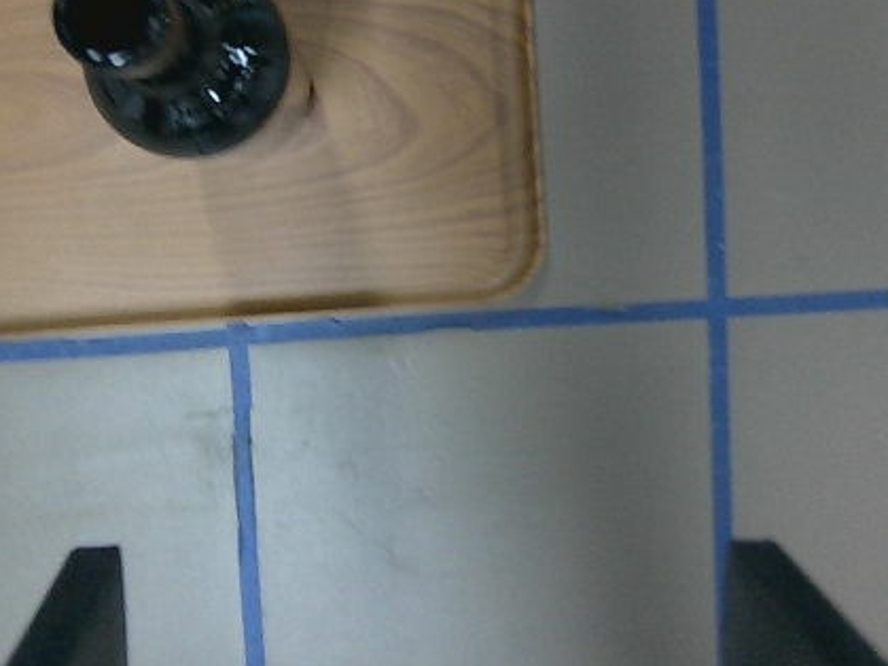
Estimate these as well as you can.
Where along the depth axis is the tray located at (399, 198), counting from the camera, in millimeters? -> Estimated at 493 millimeters.
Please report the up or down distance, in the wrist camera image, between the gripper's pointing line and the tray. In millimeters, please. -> Looks like 30 millimeters up.
